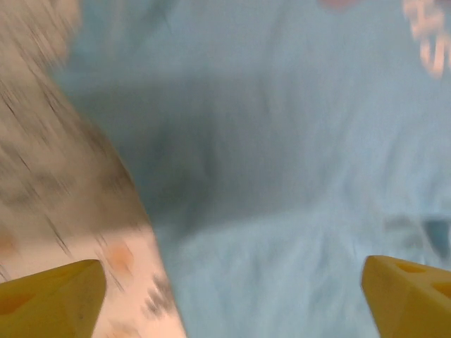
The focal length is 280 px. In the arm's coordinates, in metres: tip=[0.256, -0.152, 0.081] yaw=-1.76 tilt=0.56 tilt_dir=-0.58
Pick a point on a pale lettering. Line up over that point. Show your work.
Pale lettering: pixel (430, 17)
Where the gripper would land: (204, 235)
Error right in the picture: about 0.170 m
Error up in the picture: about 0.152 m
Picture right, in the arm's axes = (cos(yaw), sin(yaw)) = (cos(-1.76), sin(-1.76)) = (-0.188, -0.982)
Picture up, in the arm's axes = (-sin(yaw), cos(yaw)) = (0.982, -0.188)
Move = error right * picture right + error up * picture up = 0.170 * (-0.188, -0.982) + 0.152 * (0.982, -0.188) = (0.117, -0.196) m
Goal = tip + move = (0.256, -0.152) + (0.117, -0.196) = (0.373, -0.348) m
Distance to move = sqrt(0.117^2 + (-0.196)^2) = 0.228 m
Lined up before moving (within 0.02 m)? 0.228 >= 0.02, so no
